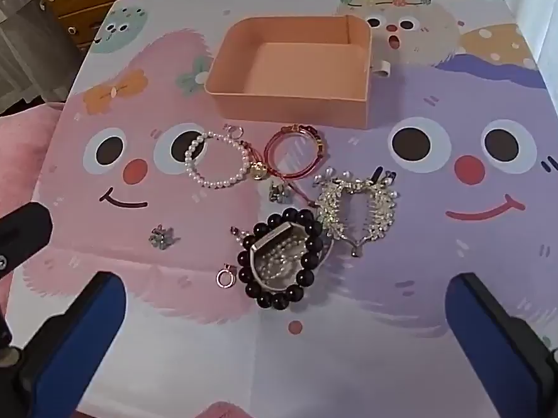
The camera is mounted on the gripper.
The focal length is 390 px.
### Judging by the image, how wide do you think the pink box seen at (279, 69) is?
7.3 inches

